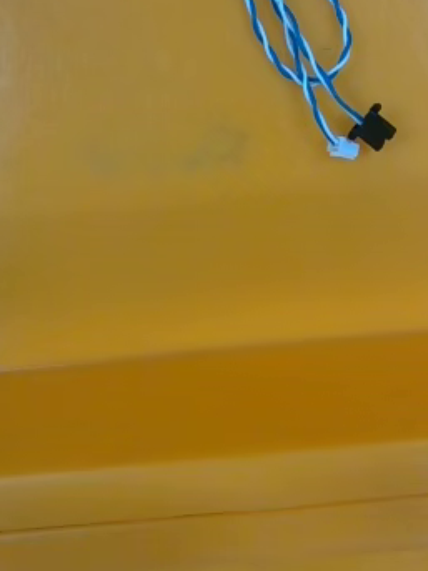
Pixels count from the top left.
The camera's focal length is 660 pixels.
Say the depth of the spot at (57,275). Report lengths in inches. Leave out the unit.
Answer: 8
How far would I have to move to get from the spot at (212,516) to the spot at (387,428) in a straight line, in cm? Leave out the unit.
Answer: 5
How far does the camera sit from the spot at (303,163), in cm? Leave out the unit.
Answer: 20
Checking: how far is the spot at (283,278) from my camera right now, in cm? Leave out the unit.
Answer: 21
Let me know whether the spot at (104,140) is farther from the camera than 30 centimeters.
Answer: No.
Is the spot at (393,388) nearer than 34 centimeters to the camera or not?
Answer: Yes.
